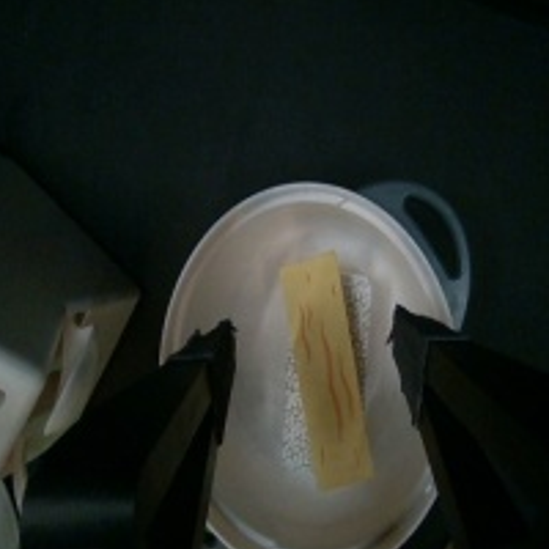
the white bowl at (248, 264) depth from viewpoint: 0.21m
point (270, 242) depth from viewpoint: 0.21m
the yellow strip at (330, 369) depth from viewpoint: 0.19m
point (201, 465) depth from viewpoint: 0.11m
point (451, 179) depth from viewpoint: 0.21m
